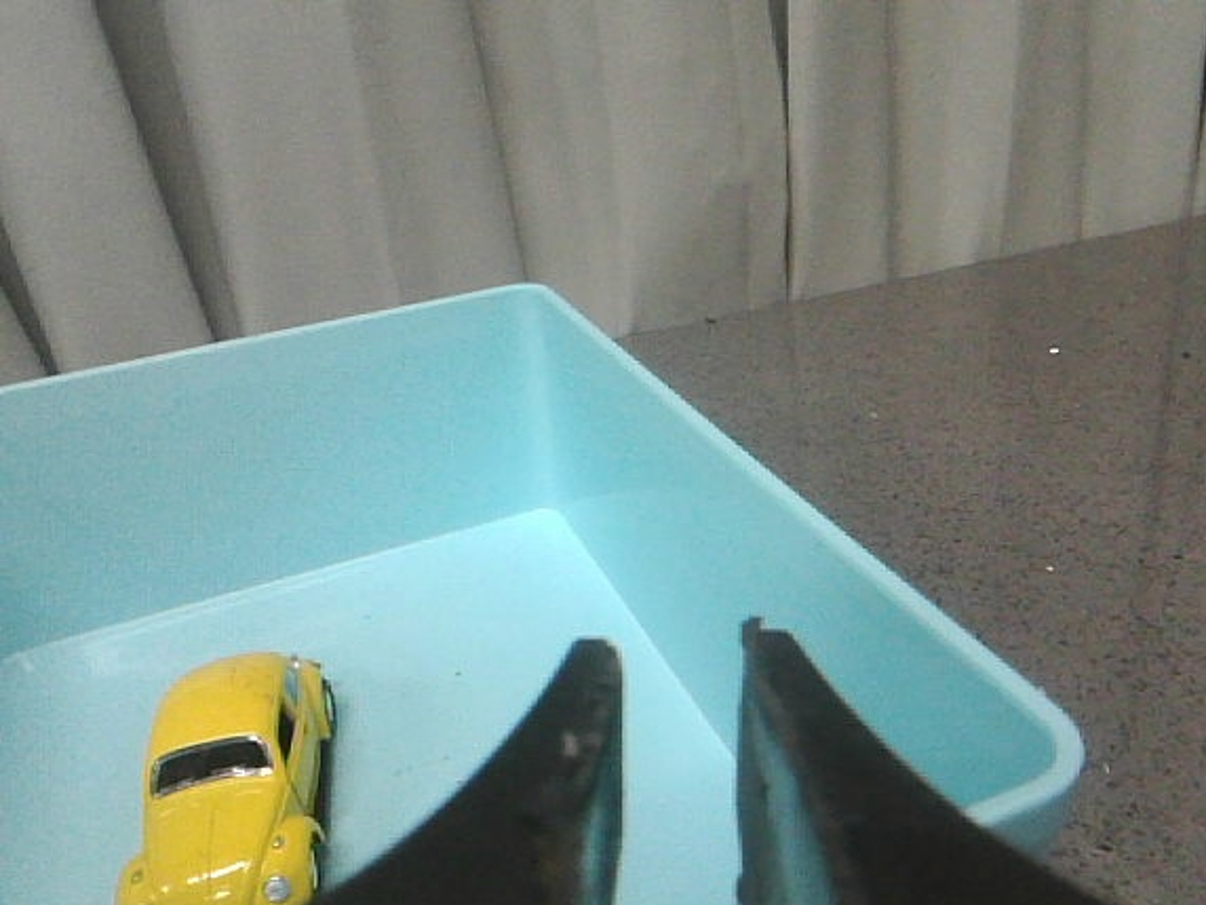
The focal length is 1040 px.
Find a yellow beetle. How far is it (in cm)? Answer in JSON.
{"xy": [226, 863], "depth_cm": 25.6}
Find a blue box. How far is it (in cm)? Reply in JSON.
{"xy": [414, 496], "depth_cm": 41.7}
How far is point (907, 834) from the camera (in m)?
0.071
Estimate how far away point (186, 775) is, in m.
0.270
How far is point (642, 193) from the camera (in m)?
0.601
